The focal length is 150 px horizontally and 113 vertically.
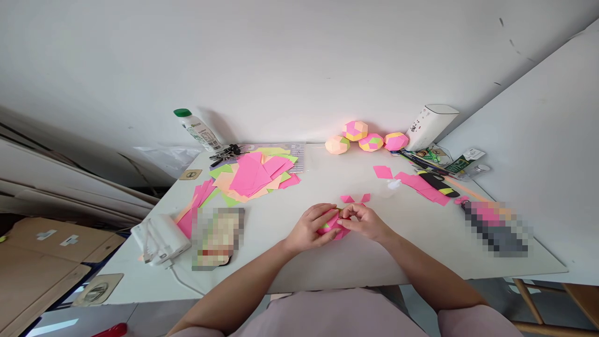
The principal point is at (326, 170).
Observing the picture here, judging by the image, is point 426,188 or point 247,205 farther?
point 426,188

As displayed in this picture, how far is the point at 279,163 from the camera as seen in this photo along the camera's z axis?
1.796 ft

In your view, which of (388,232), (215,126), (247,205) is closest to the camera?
(388,232)

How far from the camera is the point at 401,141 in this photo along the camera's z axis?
1.857ft

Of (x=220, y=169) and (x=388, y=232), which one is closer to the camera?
(x=388, y=232)

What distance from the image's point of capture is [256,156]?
573 millimetres

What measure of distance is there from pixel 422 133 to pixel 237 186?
0.676m

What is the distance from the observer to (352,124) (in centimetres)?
53.4

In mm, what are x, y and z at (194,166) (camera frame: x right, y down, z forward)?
(-482, -18, 548)

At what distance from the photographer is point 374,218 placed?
0.295m

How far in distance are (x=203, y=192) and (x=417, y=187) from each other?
2.224 feet

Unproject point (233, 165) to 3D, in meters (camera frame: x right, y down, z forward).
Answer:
(-0.330, -0.021, 0.537)

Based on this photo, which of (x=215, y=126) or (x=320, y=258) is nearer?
(x=320, y=258)

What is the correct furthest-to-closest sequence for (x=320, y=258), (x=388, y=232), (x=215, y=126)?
(x=215, y=126) > (x=320, y=258) > (x=388, y=232)

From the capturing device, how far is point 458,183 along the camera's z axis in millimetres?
503

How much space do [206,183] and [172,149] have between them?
0.285 meters

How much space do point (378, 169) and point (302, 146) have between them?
0.331 metres

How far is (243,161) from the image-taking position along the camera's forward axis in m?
0.553

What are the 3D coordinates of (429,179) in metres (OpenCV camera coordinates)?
(0.354, 0.041, 0.509)

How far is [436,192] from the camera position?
46.9 cm

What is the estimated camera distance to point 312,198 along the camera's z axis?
447 millimetres

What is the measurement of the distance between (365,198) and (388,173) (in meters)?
0.161

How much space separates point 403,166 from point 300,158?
39.1 centimetres
